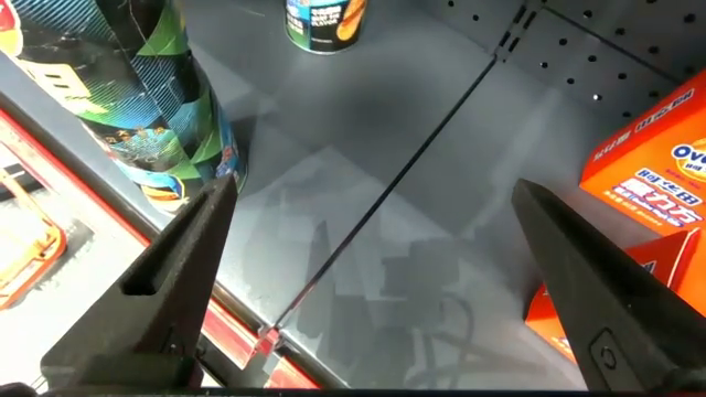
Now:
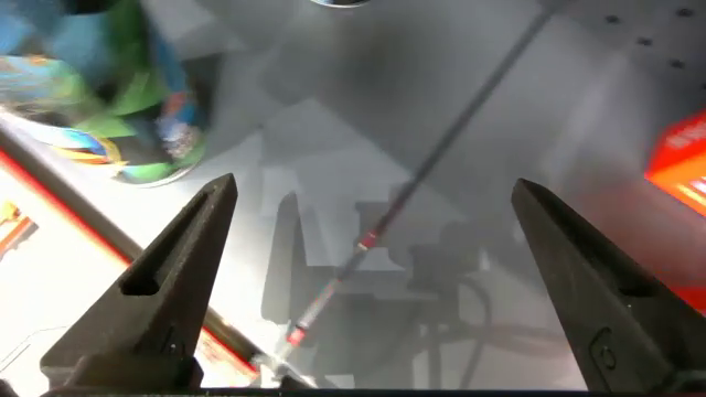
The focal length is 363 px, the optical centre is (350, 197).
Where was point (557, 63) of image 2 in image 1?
[505, 102]
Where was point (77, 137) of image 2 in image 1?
[162, 179]
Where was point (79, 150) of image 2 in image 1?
[160, 189]
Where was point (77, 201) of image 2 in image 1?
[149, 227]
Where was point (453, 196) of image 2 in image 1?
[428, 208]
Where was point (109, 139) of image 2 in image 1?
[181, 180]
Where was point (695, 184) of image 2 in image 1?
[618, 190]
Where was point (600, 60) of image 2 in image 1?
[539, 97]
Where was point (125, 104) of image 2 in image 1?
[196, 154]
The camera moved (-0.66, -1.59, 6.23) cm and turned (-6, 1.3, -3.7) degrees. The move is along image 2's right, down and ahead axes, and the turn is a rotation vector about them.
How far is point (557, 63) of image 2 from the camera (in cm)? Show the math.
Same point in image 1: (505, 102)
Lens distortion: small
With the camera's turn undone = (505, 102) rotated by (6, -1.3, 3.7) degrees = (507, 72)
Shift in x = 507 - 557 = -50 px
Pixels from centre = 507 - 350 = 157 px
Depth = (focal length * move right - pixels from centre * move ahead) / shift = (363 * (-0.66) - 157 * 6.23) / (-50) = (-239.58 - 978.11) / (-50) = -1217.69 / (-50) = 24.4 cm
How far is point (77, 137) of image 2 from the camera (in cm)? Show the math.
Same point in image 1: (162, 179)
Lens distortion: small
With the camera's turn undone = (162, 179) rotated by (6, -1.3, 3.7) degrees = (152, 127)
Shift in x = 152 - 77 = 75 px
Pixels from centre = 152 - 350 = -198 px
Depth = (focal length * move right - pixels from centre * move ahead) / shift = (363 * (-0.66) - (-198) * 6.23) / 75 = (-239.58 - (-1233.54)) / 75 = 993.96 / 75 = 13.3 cm
